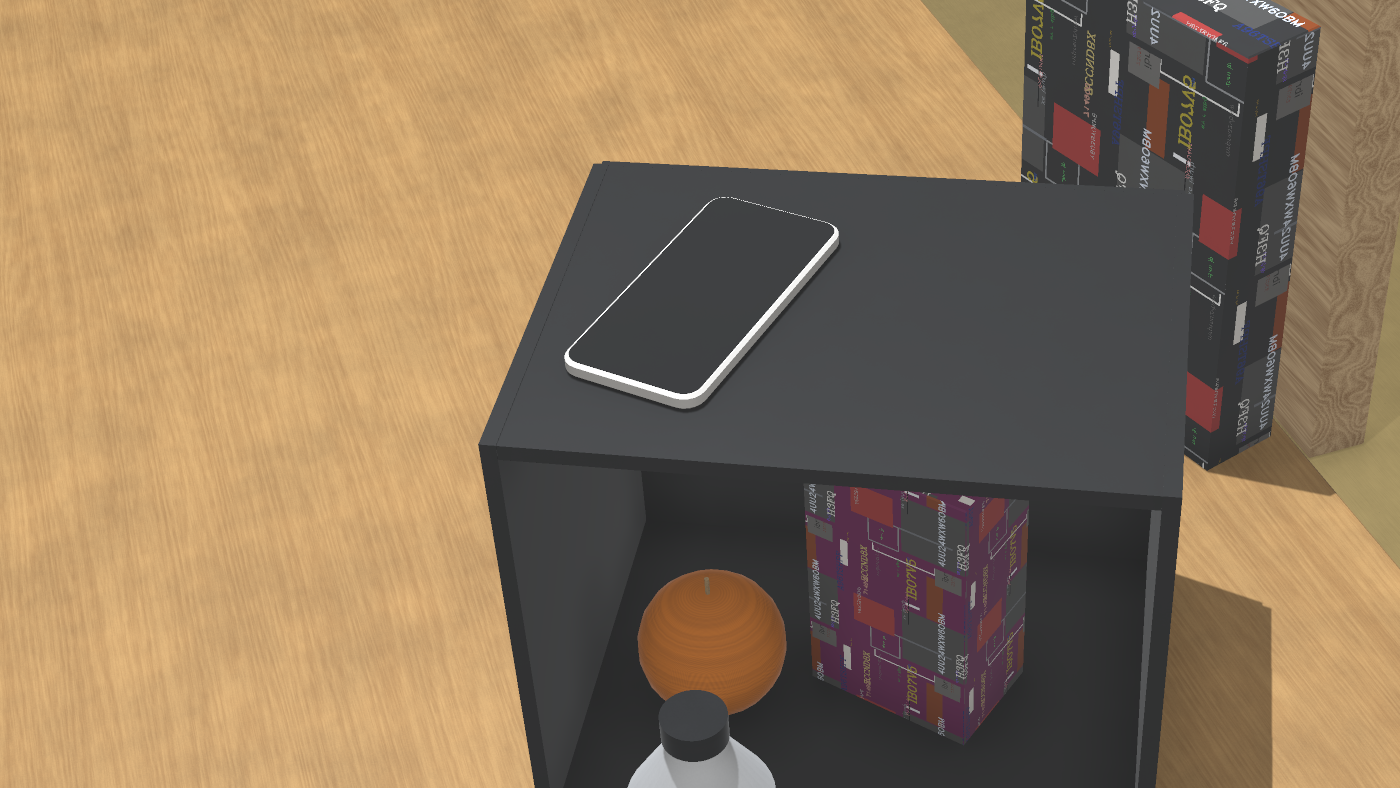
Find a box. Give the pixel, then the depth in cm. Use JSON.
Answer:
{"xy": [917, 600], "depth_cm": 111.1}

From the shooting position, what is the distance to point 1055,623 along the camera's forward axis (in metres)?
1.219

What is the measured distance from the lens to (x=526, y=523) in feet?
3.421

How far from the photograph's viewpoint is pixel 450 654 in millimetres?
1242

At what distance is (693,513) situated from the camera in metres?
1.296

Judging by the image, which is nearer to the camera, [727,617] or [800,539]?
[727,617]

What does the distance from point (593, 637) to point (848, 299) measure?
0.258 metres

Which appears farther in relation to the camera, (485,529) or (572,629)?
(485,529)

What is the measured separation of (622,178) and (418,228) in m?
0.457

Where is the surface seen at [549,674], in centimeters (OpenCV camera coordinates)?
(-7.4, 13.8, 110.5)

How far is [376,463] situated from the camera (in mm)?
1375

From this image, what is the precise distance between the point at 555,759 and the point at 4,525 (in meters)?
0.424

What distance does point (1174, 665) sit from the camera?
1.200 m

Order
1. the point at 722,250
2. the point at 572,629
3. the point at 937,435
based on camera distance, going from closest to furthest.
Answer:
the point at 937,435, the point at 722,250, the point at 572,629

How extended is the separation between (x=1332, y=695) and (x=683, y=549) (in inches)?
14.34

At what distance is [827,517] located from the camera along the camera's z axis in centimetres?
111.8

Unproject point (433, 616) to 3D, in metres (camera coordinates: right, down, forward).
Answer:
(-0.150, 0.126, 1.266)

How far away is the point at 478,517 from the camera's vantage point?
4.362ft
